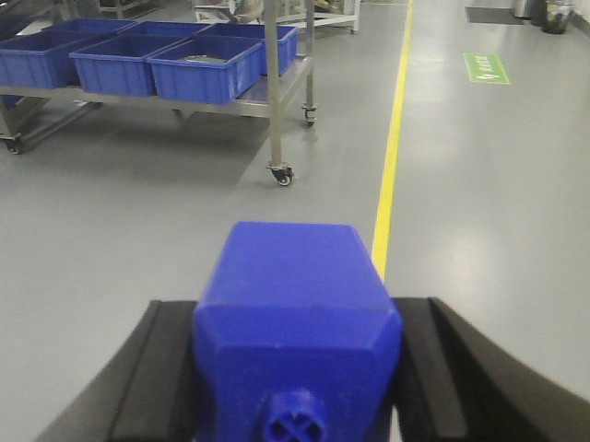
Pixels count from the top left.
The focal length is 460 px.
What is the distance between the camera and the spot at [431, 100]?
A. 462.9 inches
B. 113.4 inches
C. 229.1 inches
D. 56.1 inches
B
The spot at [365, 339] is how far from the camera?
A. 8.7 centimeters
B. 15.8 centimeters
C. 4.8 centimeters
A
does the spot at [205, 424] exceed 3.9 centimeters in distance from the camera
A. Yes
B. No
A
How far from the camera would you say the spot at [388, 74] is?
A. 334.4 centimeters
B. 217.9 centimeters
A
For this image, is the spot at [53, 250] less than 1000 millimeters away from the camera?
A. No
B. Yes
A
